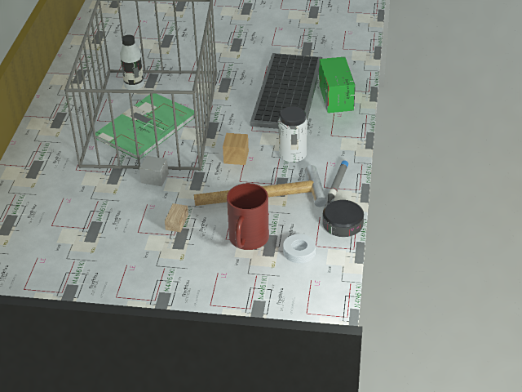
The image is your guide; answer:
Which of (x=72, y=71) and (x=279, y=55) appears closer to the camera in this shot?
(x=72, y=71)

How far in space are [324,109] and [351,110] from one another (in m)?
0.066

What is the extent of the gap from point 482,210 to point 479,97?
59.0 centimetres

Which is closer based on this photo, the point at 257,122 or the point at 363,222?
the point at 363,222

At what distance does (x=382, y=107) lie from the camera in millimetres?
3424

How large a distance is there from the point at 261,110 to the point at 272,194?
0.991 feet

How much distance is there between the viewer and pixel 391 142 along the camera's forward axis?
3275 millimetres

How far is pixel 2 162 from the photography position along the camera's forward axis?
2.265 meters

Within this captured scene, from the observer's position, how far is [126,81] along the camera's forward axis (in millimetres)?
2460

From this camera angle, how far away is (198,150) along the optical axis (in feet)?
7.185

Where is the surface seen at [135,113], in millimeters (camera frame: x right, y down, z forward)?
(-298, -197, 2378)

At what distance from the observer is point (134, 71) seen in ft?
8.003

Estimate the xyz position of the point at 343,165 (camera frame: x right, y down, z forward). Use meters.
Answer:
(0.183, -0.068, 2.205)

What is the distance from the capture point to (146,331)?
1.717m

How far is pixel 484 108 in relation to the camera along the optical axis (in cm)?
340.7

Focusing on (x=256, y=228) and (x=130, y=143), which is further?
(x=130, y=143)

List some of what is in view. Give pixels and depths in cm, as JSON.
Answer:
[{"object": "can", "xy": [342, 218], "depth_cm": 204.6}, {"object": "hammer", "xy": [276, 190], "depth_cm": 213.9}]

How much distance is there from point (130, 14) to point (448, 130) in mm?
1169
